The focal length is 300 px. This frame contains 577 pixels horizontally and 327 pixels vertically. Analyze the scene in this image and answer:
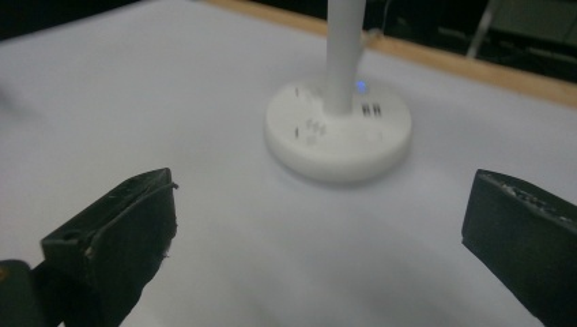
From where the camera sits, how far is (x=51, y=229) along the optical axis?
197 mm

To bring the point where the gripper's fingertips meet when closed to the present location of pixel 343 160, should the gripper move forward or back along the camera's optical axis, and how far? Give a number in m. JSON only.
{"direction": "forward", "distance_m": 0.087}

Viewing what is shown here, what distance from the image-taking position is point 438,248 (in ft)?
0.598

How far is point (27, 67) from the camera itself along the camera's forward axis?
1.195 feet

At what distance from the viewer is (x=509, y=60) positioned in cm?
153.6

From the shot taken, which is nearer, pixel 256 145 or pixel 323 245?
pixel 323 245

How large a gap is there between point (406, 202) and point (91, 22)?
0.540m

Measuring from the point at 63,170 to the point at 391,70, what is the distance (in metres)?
0.340

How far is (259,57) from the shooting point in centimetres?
37.1

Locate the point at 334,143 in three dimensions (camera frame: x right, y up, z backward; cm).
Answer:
(3.2, 1.4, -20.9)

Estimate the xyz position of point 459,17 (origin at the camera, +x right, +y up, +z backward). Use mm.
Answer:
(981, 836, -1681)

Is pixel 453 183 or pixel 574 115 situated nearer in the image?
pixel 453 183

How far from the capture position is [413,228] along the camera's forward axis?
193 millimetres

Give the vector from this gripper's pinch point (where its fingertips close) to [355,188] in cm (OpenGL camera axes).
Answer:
(4.1, -1.2, -10.5)

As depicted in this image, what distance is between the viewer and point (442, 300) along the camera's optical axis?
0.525 feet

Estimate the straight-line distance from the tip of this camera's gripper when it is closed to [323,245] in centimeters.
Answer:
8.7

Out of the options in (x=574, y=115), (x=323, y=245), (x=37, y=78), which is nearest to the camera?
(x=323, y=245)

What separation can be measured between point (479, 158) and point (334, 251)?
0.151 m

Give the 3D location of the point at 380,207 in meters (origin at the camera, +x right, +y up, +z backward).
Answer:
(0.064, -0.031, -0.205)

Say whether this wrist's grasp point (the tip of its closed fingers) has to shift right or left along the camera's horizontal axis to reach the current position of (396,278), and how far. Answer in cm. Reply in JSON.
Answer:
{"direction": "right", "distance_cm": 5.4}

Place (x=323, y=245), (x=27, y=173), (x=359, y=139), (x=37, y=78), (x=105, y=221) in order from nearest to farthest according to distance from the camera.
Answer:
(x=105, y=221), (x=323, y=245), (x=359, y=139), (x=27, y=173), (x=37, y=78)

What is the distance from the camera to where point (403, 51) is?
42.2 centimetres

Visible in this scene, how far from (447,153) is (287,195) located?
138 mm

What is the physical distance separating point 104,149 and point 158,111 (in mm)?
63

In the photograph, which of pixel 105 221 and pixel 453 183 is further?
pixel 453 183

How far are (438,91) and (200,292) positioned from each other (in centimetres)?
29.3

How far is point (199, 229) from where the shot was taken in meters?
0.195
